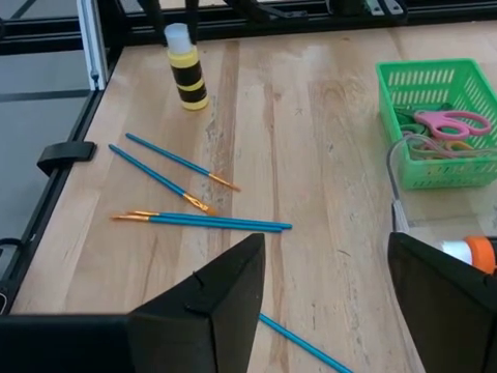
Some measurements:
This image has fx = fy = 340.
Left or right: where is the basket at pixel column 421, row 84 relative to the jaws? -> right
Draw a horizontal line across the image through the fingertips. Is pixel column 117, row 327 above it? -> no
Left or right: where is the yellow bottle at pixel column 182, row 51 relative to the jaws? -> left
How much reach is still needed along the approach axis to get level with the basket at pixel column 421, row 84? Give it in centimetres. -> 31.7
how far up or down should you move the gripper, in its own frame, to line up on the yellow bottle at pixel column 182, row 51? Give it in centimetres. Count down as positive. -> -6.7
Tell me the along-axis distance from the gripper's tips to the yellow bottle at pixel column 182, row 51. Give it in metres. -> 0.302
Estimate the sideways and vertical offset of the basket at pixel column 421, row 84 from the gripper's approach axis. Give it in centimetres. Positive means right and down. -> 14.1, -3.1
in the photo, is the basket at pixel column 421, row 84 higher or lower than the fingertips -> higher
